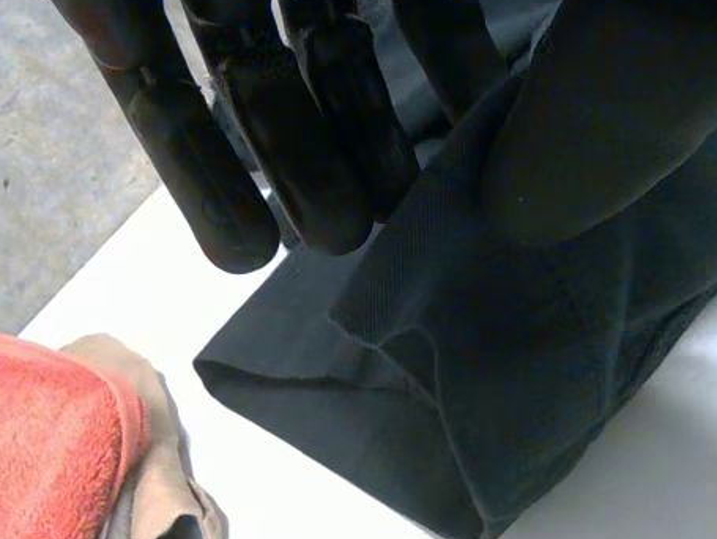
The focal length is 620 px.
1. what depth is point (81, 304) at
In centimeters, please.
53.6
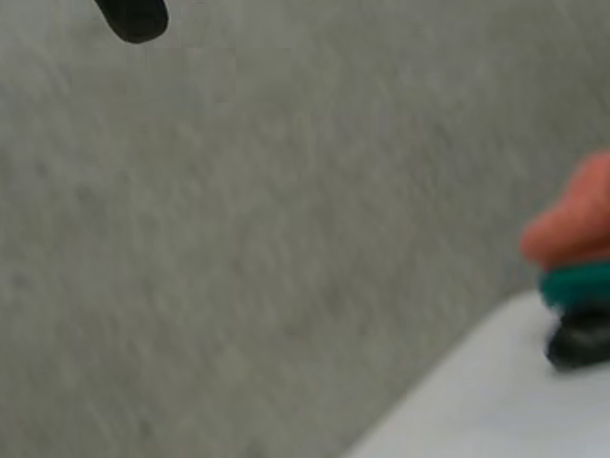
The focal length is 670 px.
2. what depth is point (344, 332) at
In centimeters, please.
84.1
